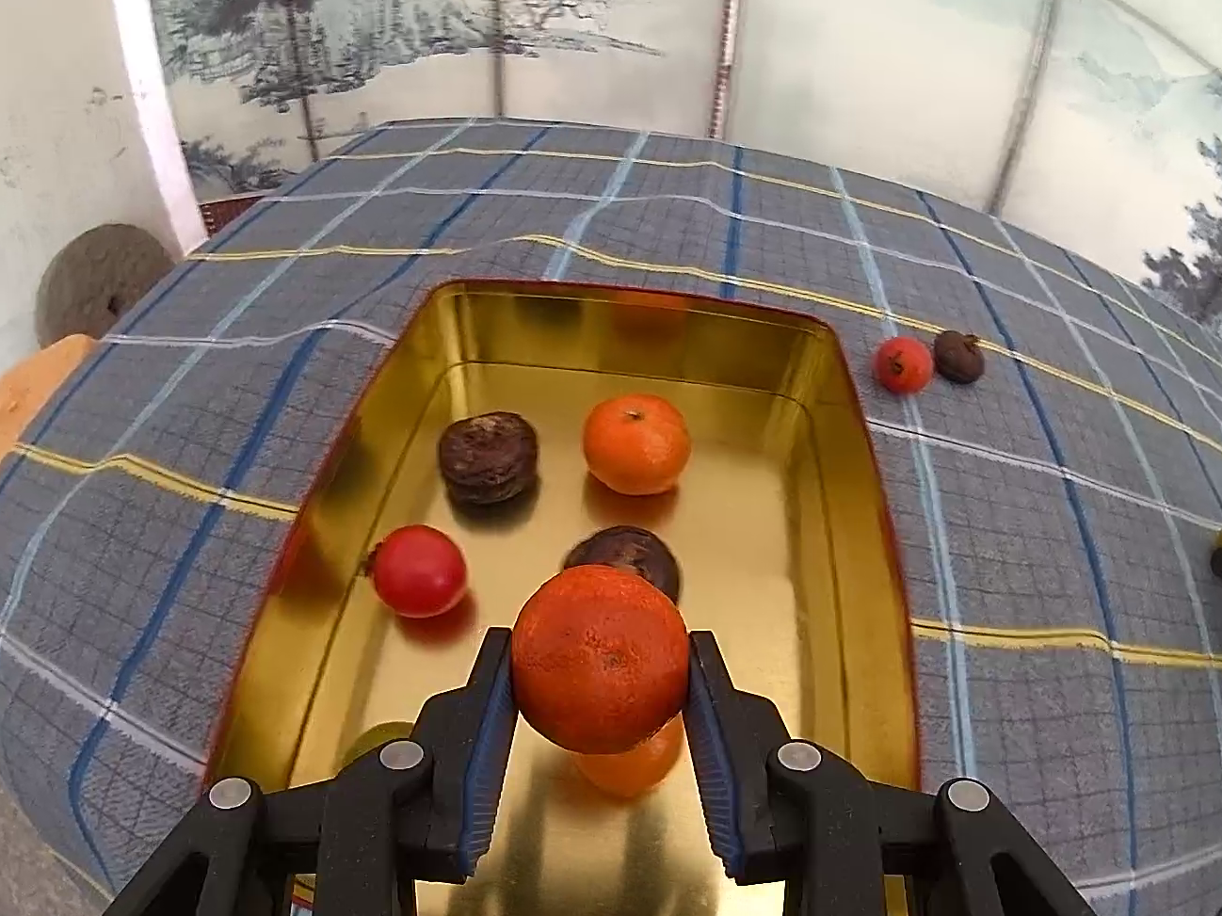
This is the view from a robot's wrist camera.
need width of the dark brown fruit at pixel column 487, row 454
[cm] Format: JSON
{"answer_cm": 3.8}
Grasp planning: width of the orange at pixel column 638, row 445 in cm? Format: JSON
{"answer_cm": 4.0}
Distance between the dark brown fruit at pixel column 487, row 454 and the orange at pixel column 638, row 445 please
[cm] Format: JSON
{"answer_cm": 5.6}
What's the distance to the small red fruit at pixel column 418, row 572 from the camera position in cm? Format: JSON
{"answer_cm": 17.4}
